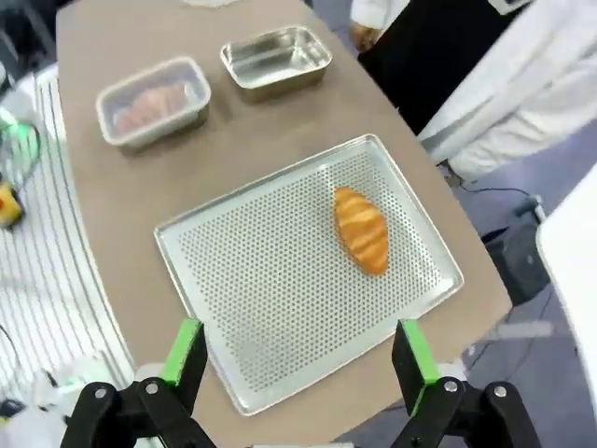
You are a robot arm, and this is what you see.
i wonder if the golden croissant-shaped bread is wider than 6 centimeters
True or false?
true
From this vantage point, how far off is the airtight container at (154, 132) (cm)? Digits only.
48.9
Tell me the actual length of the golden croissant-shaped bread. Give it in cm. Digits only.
11.7
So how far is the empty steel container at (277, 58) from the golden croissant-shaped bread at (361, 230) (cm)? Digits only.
39.2
